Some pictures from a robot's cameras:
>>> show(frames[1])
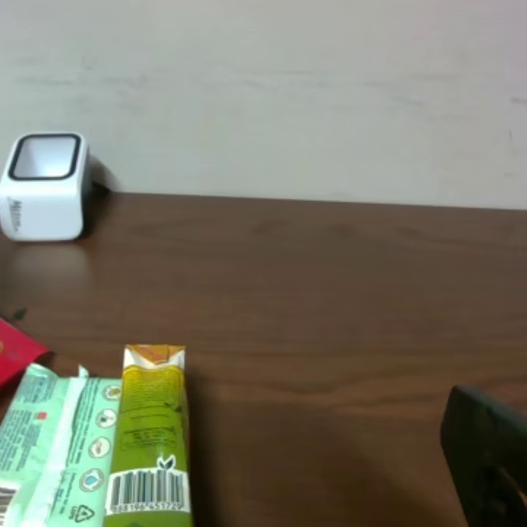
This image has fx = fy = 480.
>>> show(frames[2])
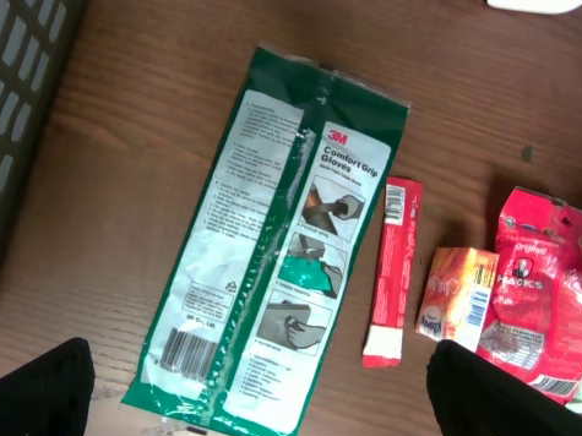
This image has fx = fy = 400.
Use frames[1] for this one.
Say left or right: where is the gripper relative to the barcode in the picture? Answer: right
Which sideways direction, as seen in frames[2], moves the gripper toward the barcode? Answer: left
